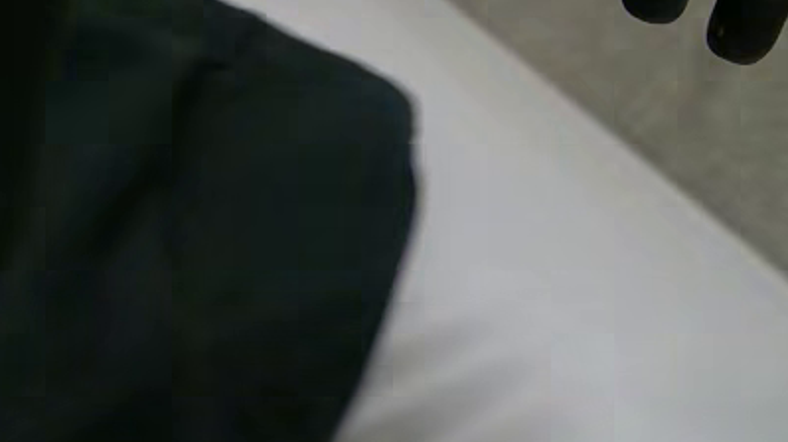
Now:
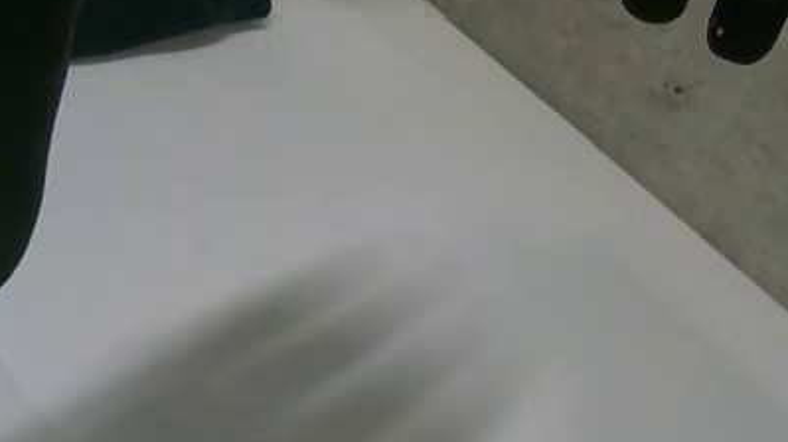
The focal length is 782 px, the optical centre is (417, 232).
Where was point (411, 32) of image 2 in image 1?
[595, 161]
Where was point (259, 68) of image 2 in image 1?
[477, 213]
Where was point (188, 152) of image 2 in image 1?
[434, 307]
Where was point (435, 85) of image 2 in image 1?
[625, 218]
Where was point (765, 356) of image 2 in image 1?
out of view
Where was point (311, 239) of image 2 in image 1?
[548, 394]
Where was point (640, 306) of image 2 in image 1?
out of view
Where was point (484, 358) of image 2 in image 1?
out of view
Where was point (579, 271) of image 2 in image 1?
out of view
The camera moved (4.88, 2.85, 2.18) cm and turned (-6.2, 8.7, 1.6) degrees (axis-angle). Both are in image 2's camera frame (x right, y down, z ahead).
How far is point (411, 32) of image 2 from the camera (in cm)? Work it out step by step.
Same point in image 1: (595, 161)
Lens distortion: small
Corrected for the turn = (595, 161) rotated by (6.2, -8.7, -1.6) degrees = (472, 74)
Shift in x = 472 - 411 = 61 px
Pixels from centre = 472 - 417 = 55 px
Depth = (focal length * move right - pixels from centre * move ahead) / shift = (782 * 4.88 - 55 * 2.18) / 61 = (3816.16 - 119.9) / 61 = 3696.26 / 61 = 60.6 cm
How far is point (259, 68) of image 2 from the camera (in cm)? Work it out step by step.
Same point in image 1: (477, 213)
Lens distortion: small
Corrected for the turn = (477, 213) rotated by (6.2, -8.7, -1.6) degrees = (356, 128)
Shift in x = 356 - 259 = 97 px
Pixels from centre = 356 - 417 = -61 px
Depth = (focal length * move right - pixels from centre * move ahead) / shift = (782 * 4.88 - (-61) * 2.18) / 97 = (3816.16 - (-132.98)) / 97 = 3949.14 / 97 = 40.7 cm
